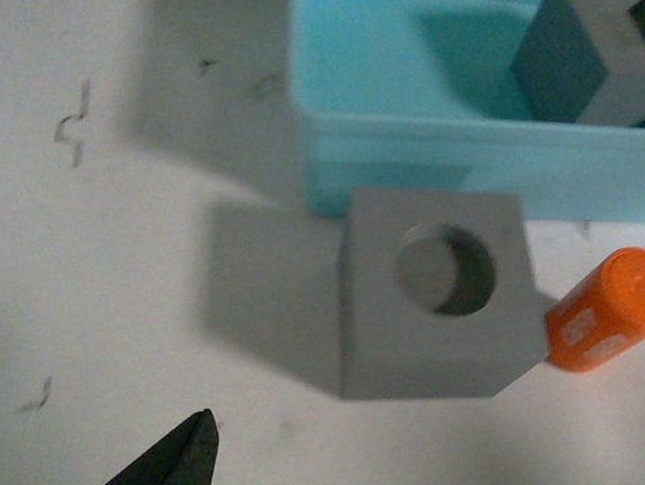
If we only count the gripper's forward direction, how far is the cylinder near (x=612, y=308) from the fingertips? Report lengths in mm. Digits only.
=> 157
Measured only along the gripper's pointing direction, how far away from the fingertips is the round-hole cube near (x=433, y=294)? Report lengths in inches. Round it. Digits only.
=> 6
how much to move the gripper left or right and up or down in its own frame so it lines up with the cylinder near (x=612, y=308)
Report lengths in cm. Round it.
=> 11 to the right, 7 down
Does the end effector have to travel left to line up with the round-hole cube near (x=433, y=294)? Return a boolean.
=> False
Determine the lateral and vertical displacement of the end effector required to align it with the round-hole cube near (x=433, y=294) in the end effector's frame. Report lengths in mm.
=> 18 to the right, 63 down
